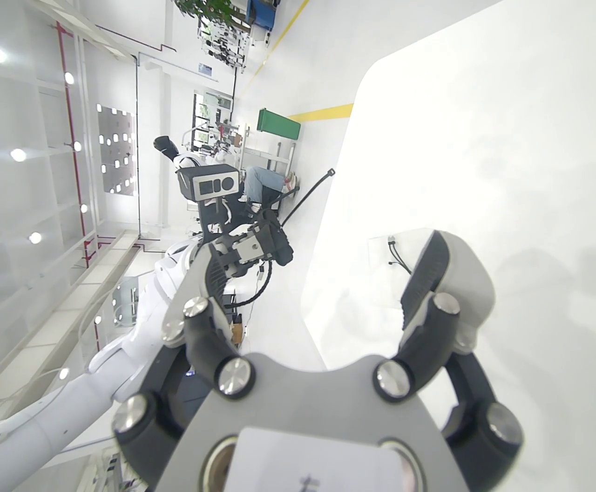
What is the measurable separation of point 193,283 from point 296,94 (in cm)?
328.2

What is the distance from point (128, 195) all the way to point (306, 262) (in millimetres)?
6356

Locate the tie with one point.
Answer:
(308, 195)

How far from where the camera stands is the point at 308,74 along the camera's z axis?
2475 millimetres

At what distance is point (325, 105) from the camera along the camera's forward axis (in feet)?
6.785

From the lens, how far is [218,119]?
5845mm

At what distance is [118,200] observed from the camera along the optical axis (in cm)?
569.3

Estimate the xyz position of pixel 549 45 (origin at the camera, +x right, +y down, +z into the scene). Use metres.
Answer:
(0.203, -0.160, 0.178)

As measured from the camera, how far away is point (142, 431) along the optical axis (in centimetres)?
5.1

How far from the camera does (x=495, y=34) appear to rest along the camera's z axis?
0.715 feet

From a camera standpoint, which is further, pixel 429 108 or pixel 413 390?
pixel 429 108

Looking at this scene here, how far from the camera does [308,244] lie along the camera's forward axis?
83.75 inches

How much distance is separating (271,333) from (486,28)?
3135 millimetres

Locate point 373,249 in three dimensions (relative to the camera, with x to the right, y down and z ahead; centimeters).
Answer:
(9.5, 3.3, 34.6)

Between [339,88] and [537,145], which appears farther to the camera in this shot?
[339,88]

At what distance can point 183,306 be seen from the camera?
8.4cm

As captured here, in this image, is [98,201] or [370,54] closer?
[370,54]

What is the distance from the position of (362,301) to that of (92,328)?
730.0cm

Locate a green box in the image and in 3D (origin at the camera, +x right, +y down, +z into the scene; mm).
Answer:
(279,124), at (-433, -1262, 2464)
